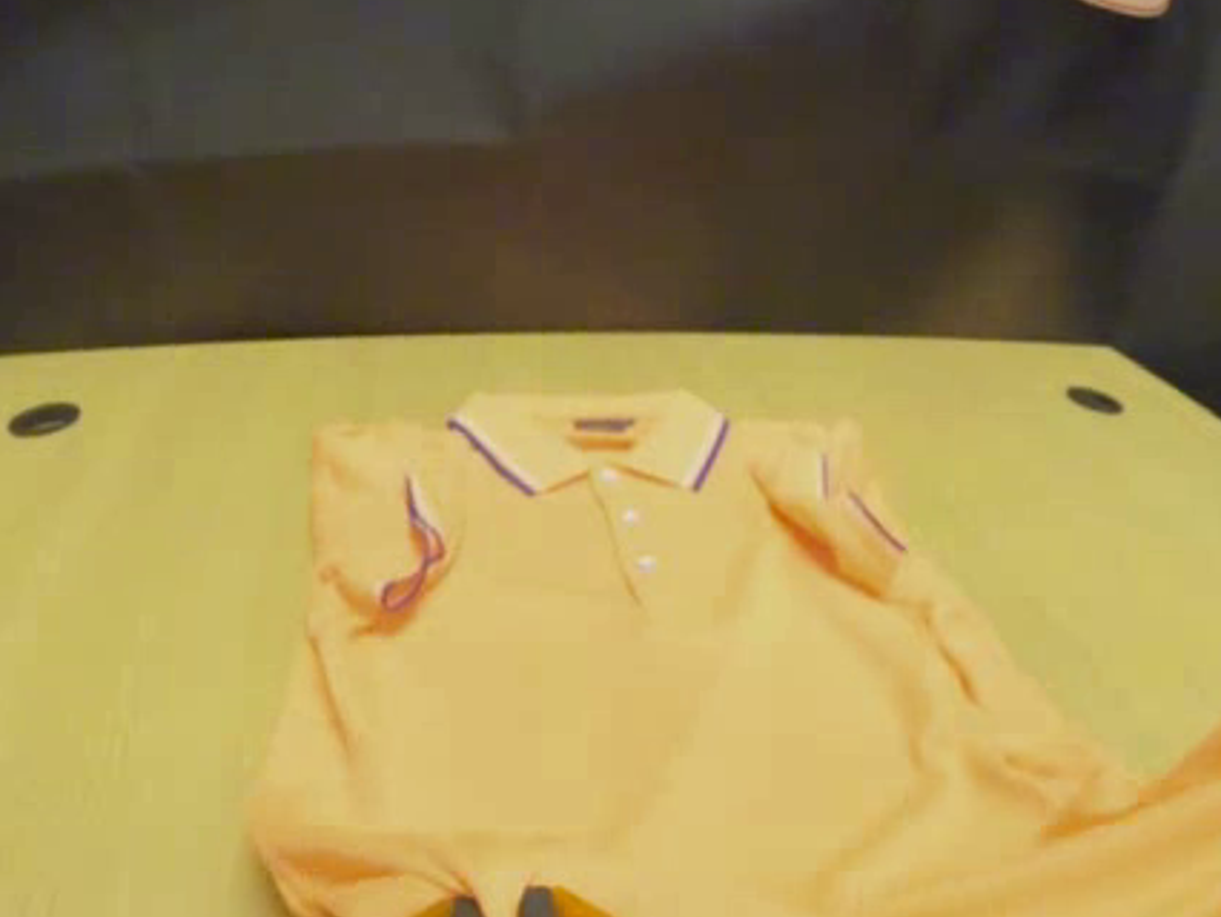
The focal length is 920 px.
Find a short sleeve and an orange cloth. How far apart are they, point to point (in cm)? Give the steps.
Short sleeve: pixel (374, 505), depth ≈ 53.2 cm
Orange cloth: pixel (654, 700), depth ≈ 39.7 cm
Difference across the image ≈ 17.3 cm
Depth difference = 53.2 − 39.7 = 13.5 cm
Distance = √(difference across the image² + depth difference²) = √(17.3² + 13.5²) = 21.9 cm
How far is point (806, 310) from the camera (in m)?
0.821
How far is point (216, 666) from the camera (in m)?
0.427
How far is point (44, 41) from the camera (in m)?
0.662
